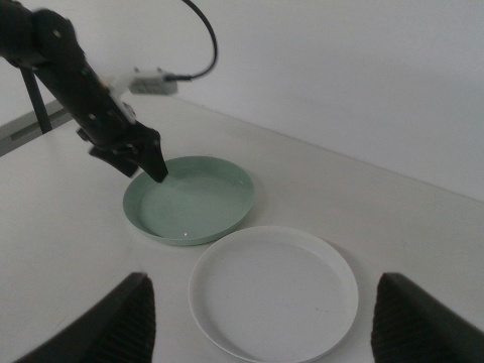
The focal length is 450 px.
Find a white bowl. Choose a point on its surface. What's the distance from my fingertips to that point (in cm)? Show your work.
Where the fingertips would meet: pixel (263, 306), depth ≈ 11.9 cm
White bowl: pixel (274, 292), depth ≈ 51.9 cm
Forward = object depth - fingertip depth = 51.9 - 11.9 = 40.0 cm
Right of the fingertips ≈ 3.8 cm
Down from the fingertips ≈ 9.2 cm
Straight-line distance = √(forward² + right² + down²) = √(40.0² + 3.8² + 9.2²) = 41.2 cm
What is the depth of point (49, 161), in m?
0.763
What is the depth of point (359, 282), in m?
0.524
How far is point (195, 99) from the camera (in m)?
0.879
